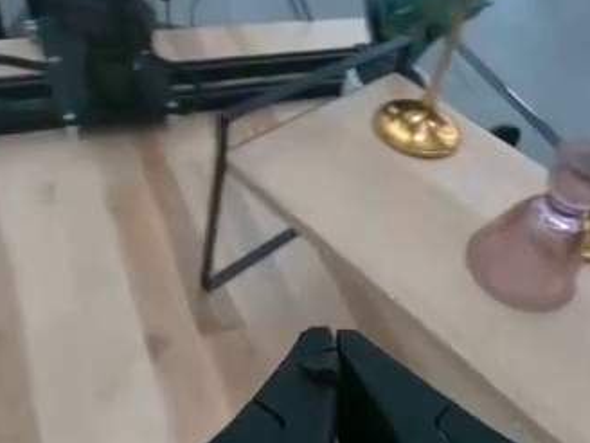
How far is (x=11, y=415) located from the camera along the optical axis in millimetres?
406

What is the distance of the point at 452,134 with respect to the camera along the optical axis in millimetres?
451

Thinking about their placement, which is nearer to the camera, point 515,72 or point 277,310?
point 277,310

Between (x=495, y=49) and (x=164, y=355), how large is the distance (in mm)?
2752

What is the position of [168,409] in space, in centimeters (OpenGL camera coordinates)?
(-9.4, -14.0, -42.6)

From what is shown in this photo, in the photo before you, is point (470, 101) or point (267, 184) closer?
point (267, 184)

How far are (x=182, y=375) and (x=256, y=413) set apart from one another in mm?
399

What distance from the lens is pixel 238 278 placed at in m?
0.524

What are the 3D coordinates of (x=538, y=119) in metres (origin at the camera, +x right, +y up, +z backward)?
(1.005, 0.417, -2.467)

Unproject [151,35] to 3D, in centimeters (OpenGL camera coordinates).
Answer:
(-15.1, 19.5, -62.2)

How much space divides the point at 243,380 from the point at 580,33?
126.75 inches

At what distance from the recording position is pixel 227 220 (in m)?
0.573

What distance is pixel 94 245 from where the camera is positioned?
52.5 centimetres

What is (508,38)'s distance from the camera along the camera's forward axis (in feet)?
9.635

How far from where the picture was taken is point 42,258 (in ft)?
1.661

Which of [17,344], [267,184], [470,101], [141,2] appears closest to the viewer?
[267,184]

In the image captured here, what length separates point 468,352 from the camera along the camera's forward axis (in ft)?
1.064

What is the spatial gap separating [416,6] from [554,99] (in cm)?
231.3

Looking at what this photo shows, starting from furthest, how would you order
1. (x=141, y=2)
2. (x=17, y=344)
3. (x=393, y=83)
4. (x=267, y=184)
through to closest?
(x=141, y=2), (x=393, y=83), (x=17, y=344), (x=267, y=184)

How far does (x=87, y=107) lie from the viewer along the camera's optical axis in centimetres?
61.6

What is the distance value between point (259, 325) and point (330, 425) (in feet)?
1.413

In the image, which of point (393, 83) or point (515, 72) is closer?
point (393, 83)

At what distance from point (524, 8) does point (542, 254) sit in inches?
127.90
